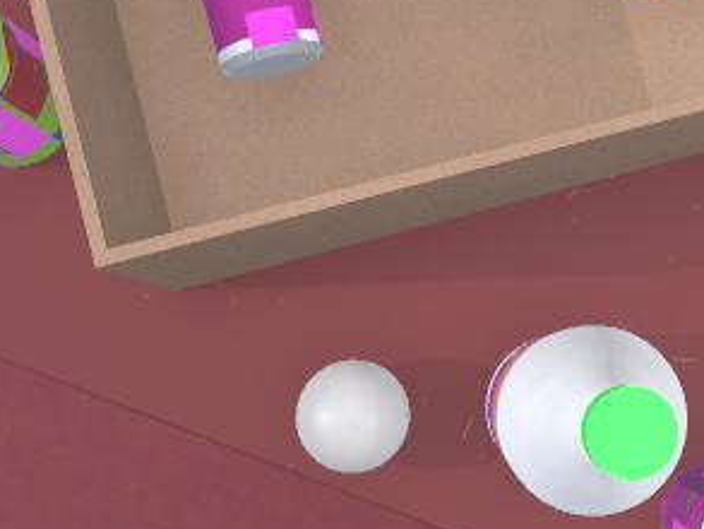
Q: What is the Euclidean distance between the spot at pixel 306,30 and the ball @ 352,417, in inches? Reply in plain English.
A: It's about 7.7 inches.
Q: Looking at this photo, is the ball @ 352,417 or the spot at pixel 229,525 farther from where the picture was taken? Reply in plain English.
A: The farther one is the spot at pixel 229,525.
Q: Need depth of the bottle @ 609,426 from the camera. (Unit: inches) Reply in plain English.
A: It's about 17.2 inches away.
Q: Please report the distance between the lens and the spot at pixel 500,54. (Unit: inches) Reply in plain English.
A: Close to 29.5 inches.
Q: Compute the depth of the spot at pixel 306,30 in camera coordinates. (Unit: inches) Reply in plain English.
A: The depth is 28.1 inches.
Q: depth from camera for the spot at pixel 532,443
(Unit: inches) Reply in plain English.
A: I'd say 20.8 inches.
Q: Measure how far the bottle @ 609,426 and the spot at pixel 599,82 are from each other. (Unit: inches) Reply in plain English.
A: Best guess: 13.6 inches.
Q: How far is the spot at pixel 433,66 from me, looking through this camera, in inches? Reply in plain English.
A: About 29.6 inches.
